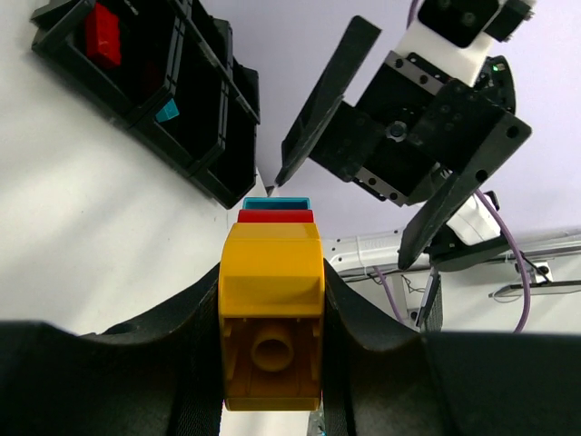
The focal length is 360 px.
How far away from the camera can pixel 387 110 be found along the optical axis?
0.256 metres

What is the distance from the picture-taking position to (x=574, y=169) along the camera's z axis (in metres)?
0.770

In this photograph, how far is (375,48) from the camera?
0.712m

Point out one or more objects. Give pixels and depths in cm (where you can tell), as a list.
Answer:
- yellow brick (271, 309): 10.2 cm
- cyan brick (165, 112)
- red brick (102, 34): 40.9 cm

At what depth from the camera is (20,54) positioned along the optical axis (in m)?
0.333

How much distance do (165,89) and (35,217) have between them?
0.657 feet

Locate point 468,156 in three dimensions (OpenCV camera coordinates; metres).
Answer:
(0.119, -0.042, 0.234)

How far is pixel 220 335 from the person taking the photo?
0.361 ft

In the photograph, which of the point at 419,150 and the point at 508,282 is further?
the point at 508,282

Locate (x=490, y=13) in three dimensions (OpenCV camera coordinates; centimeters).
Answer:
(12.2, -12.6, 21.3)

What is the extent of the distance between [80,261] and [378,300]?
0.810m

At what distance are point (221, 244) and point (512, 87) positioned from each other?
1.593 feet

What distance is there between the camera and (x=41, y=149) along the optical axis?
0.337m

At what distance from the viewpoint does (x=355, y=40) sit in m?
0.222

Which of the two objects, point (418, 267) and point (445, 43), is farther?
point (418, 267)

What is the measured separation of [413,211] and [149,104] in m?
0.701

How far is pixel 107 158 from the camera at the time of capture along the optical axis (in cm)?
41.6

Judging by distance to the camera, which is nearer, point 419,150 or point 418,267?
point 419,150
